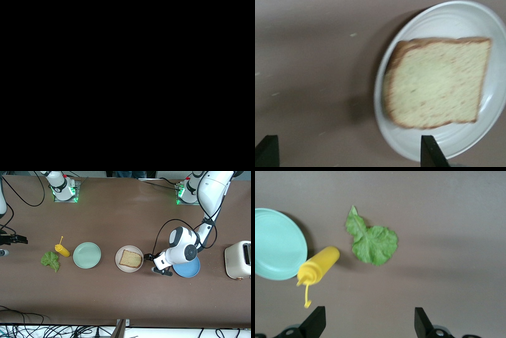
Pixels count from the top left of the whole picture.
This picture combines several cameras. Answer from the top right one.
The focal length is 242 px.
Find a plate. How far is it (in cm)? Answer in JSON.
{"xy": [503, 84], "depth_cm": 33.8}
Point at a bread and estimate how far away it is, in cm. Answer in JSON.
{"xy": [438, 81], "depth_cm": 30.6}
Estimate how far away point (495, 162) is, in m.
0.390
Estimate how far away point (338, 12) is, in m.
0.250
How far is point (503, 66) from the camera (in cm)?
33.1
